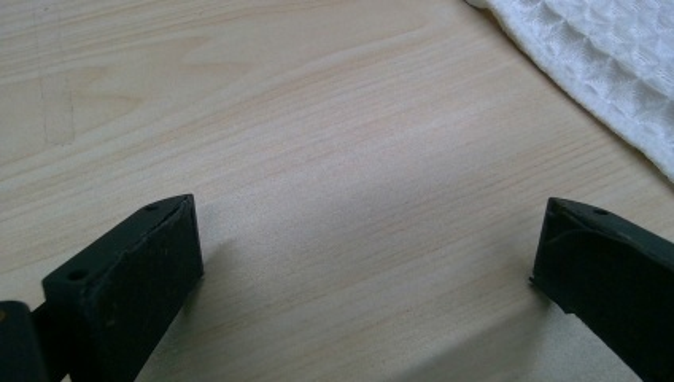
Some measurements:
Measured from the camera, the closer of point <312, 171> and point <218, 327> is point <218, 327>.
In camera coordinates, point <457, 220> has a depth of 10.0 cm.
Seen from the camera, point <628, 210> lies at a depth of 10.1 cm.
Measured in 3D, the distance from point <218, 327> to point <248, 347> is 1.0 cm.
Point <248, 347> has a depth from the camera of 8.5 cm.
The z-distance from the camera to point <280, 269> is 9.3 cm.
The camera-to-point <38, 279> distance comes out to 9.3 cm.
